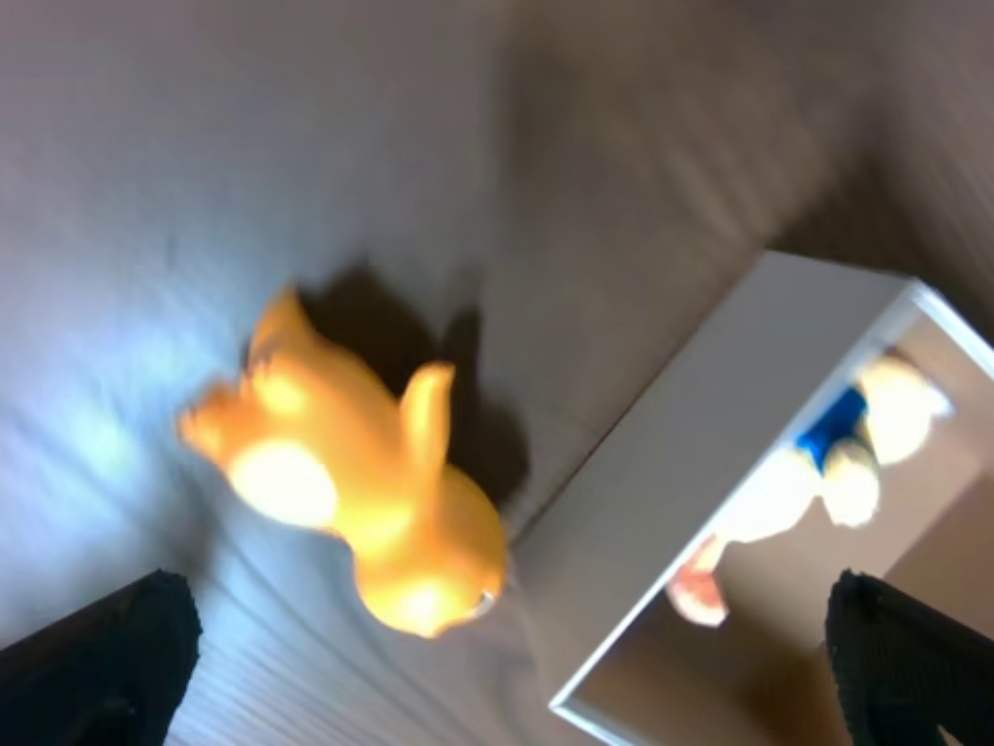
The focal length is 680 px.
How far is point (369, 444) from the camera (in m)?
0.239
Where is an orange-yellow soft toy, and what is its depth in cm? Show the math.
Pixel: (326, 452)
Endpoints: (315, 527), (452, 374)
Apparent size = √((452 - 315)² + (527 - 374)²) = 205 px
Real size ≈ 7.4 cm
Depth = focal length × real size / apparent size = 680 × 7.4 / 205 = 24.5 cm
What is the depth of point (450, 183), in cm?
27.3
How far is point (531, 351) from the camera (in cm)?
29.8
